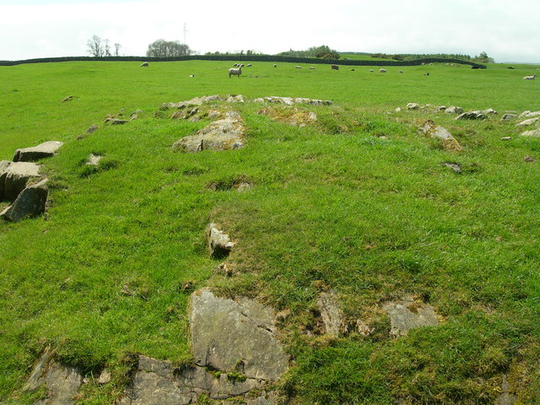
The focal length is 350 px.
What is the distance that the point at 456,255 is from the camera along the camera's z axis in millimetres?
6992

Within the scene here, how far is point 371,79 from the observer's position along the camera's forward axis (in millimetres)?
44406

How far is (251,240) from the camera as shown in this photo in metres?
7.60

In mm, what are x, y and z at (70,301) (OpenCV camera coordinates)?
(-4146, 2060, 7273)

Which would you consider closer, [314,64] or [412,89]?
[412,89]

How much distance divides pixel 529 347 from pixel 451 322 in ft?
3.50

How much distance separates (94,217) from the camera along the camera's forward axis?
389 inches

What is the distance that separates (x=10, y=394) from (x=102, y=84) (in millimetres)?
40172

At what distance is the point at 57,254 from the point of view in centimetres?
858

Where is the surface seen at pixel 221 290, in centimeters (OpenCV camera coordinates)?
(-91, 164, 653)

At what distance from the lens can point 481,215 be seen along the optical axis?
848 cm

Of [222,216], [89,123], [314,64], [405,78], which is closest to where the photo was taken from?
[222,216]

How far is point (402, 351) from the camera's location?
17.6 ft

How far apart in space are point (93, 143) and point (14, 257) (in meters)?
6.28

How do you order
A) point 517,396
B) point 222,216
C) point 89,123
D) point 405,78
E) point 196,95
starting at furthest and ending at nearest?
1. point 405,78
2. point 196,95
3. point 89,123
4. point 222,216
5. point 517,396

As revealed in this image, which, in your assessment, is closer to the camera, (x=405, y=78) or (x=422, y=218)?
(x=422, y=218)

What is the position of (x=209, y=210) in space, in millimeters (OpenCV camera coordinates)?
(-1645, 219, 9547)

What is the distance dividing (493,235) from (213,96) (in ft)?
55.0

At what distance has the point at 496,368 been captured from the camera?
5129mm

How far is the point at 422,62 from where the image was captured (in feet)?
234

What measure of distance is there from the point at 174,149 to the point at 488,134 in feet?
41.5

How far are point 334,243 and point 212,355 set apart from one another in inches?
129

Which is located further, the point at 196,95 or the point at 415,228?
the point at 196,95
